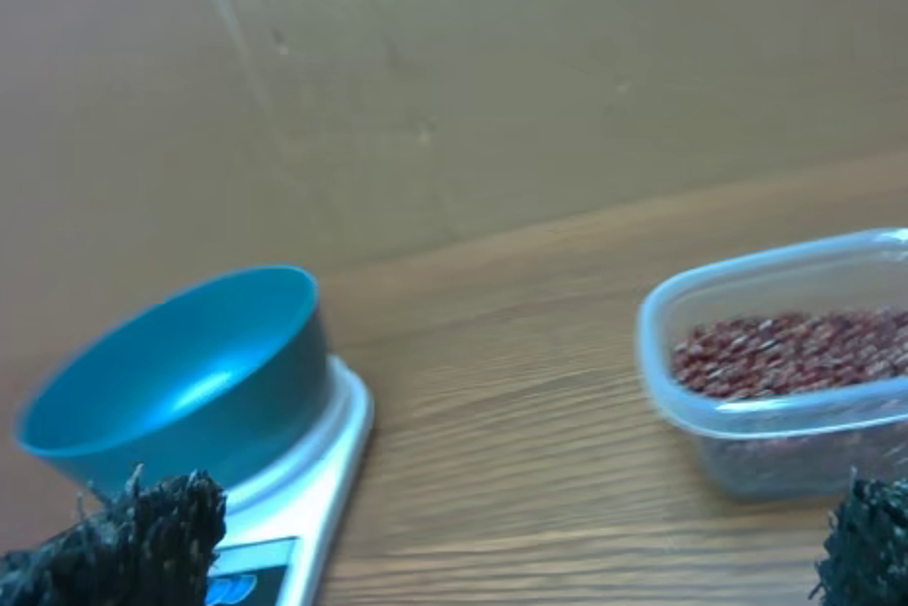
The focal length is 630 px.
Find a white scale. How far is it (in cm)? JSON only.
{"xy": [285, 505], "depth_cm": 33.8}
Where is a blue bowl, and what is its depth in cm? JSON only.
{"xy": [137, 390], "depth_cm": 40.9}
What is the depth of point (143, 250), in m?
0.68
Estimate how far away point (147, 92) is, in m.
0.60
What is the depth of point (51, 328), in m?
0.73
